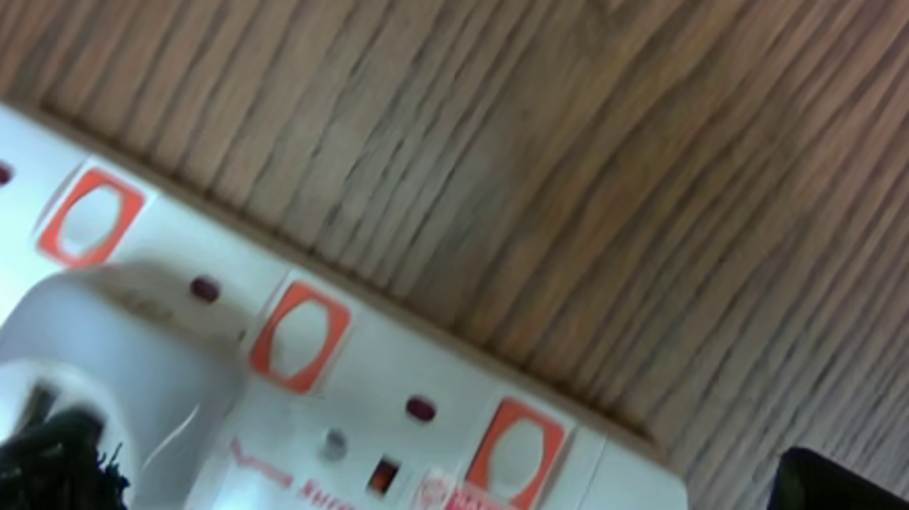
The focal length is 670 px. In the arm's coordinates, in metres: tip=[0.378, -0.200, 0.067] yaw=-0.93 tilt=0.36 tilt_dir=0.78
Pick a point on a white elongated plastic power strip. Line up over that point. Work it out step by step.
White elongated plastic power strip: at (428, 488)
Spot straight below the gripper: (462, 375)
Gap right in the picture ≈ -0.007 m
Gap up in the picture ≈ -0.024 m
Picture right, in the arm's axes = (cos(yaw), sin(yaw)) = (cos(-0.93), sin(-0.93)) = (0.598, -0.802)
Picture up, in the arm's axes = (-sin(yaw), cos(yaw)) = (0.802, 0.598)
Move = gap right * picture right + gap up * picture up = -0.007 * (0.598, -0.802) + (-0.024) * (0.802, 0.598) = (-0.023, -0.009) m
Goal = tip + move = (0.378, -0.200) + (-0.023, -0.009) = (0.355, -0.209) m
Length of the move = sqrt((-0.023)^2 + (-0.009)^2) = 0.025 m
Lined up already (within 0.02 m)? 0.025 >= 0.02, so no
